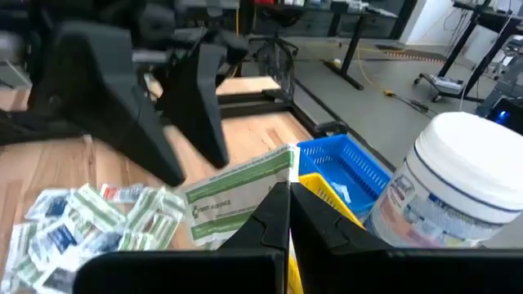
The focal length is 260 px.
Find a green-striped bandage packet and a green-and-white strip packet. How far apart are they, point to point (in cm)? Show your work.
Green-striped bandage packet: at (102, 215), depth ≈ 34.1 cm
Green-and-white strip packet: at (140, 215), depth ≈ 35.1 cm
Gap across the image ≈ 4.6 cm
Depth gap = 35.1 - 34.1 = 1.0 cm
Straight-line distance = √(gap across the image² + depth gap²) = √(4.6² + 1.0²) = 4.7 cm
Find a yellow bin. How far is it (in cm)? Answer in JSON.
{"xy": [313, 180], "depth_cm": 39.6}
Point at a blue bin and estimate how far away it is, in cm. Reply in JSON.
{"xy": [333, 156], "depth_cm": 50.9}
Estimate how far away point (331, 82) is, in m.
2.965
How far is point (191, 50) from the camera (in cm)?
17.5
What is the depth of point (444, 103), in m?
3.032
